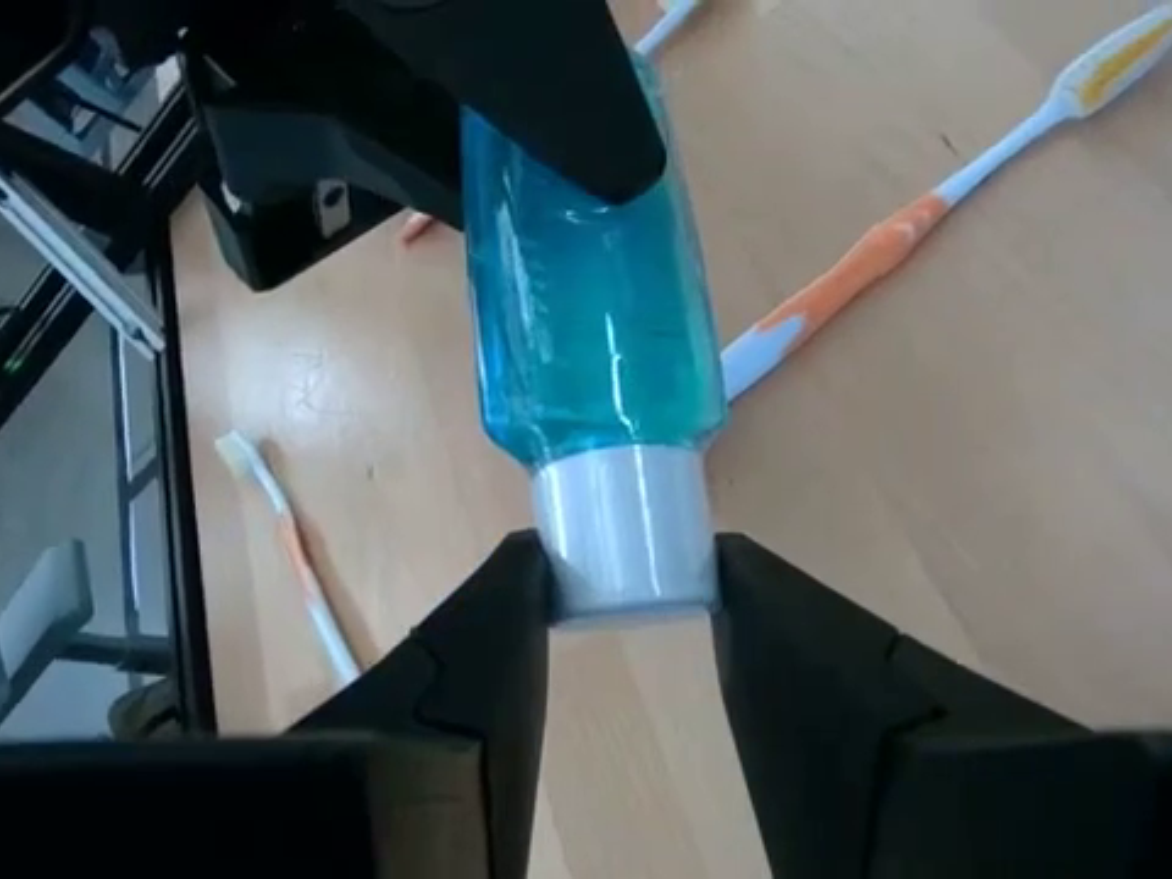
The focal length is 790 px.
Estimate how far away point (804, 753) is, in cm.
7.4
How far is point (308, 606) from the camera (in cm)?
35.2
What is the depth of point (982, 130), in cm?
21.9
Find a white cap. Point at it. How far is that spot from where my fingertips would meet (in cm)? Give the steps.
Where the fingertips would meet: pixel (639, 567), depth ≈ 10.9 cm
White cap: pixel (616, 528), depth ≈ 9.4 cm
Ahead = object depth - fingertip depth = 9.4 - 10.9 = -1.5 cm
Right of the fingertips ≈ -0.4 cm
Down from the fingertips ≈ -0.7 cm
Straight-line distance = sqrt(ahead^2 + right^2 + down^2) = sqrt((-1.5)^2 + (-0.4)^2 + (-0.7)^2) = 1.7 cm
